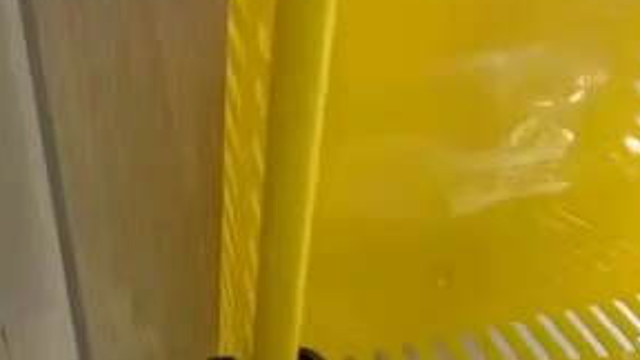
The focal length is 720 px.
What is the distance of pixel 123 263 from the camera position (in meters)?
0.29

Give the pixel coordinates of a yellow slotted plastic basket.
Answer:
(527, 127)

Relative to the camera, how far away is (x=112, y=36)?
11.06 inches

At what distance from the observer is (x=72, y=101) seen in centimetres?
27.3

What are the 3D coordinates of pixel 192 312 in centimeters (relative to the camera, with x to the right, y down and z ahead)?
(-5.5, 5.7, 30.5)

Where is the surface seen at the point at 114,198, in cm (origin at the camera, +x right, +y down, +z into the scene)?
(-8.3, 0.7, 28.4)

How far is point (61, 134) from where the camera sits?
0.27 m

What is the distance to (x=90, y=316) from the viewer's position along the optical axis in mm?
280

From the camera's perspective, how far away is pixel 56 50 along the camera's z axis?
26.9 cm

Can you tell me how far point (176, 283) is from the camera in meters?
0.30

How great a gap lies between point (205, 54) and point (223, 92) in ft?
0.06

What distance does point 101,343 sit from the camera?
0.28 meters

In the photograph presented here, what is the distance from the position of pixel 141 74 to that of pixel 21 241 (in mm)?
82
